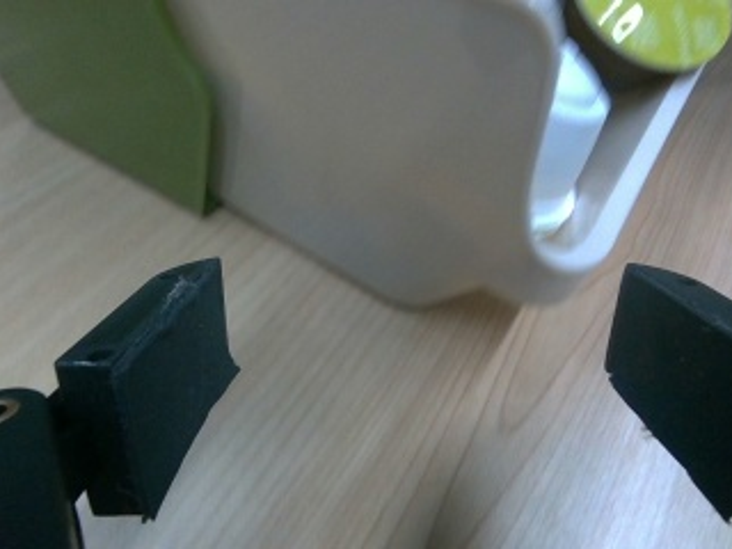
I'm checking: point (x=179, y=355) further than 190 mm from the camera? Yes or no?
No
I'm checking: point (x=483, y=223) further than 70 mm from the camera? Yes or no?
Yes
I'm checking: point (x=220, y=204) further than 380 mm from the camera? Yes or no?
No
